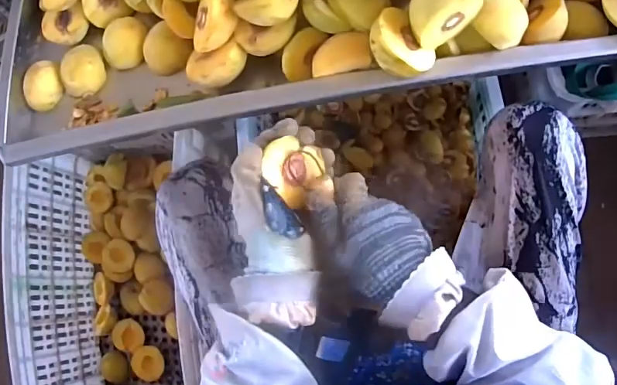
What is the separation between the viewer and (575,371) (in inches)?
11.84

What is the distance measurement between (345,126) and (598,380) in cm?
50.8

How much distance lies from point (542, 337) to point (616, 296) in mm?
577

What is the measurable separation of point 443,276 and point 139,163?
69.8 cm

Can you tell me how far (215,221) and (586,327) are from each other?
2.292 feet

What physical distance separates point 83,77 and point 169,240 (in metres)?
0.214

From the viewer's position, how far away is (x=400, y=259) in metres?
0.358

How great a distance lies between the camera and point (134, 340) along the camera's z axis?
0.847 meters

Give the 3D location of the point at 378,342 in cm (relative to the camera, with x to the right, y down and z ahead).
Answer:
(7.4, 16.9, 51.1)

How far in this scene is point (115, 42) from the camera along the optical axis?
49.6cm

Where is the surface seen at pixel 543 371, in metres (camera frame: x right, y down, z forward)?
(0.168, 0.139, 0.306)

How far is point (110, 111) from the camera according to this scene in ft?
1.681

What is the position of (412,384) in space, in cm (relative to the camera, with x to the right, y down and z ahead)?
(8.8, 17.9, 40.3)

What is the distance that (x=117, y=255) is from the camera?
841 mm

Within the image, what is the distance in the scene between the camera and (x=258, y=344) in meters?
0.347

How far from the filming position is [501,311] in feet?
1.082

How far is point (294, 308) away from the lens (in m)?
0.360
